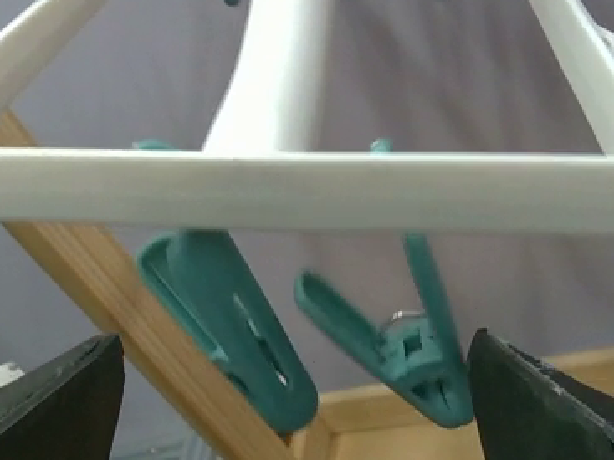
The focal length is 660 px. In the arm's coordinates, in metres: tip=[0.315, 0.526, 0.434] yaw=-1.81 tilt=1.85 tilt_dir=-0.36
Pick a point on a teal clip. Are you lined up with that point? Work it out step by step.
Teal clip: pixel (414, 355)
Going straight down, the gripper lands at: (293, 345)
Gap right in the image: about 0.024 m
Gap up in the image: about 0.005 m
Image right, in the arm's axes = (cos(yaw), sin(yaw)) = (cos(-1.81), sin(-1.81)) = (-0.237, -0.972)
Image up, in the arm's axes = (-sin(yaw), cos(yaw)) = (0.972, -0.237)
Move = gap right * image right + gap up * image up = 0.024 * (-0.237, -0.972) + 0.005 * (0.972, -0.237) = (-0.001, -0.025) m
New position = tip + move = (0.315, 0.526) + (-0.001, -0.025) = (0.314, 0.501) m
Distance to move = sqrt((-0.001)^2 + (-0.025)^2) = 0.025 m
Lined up (within 0.02 m)? 0.025 >= 0.02, so no
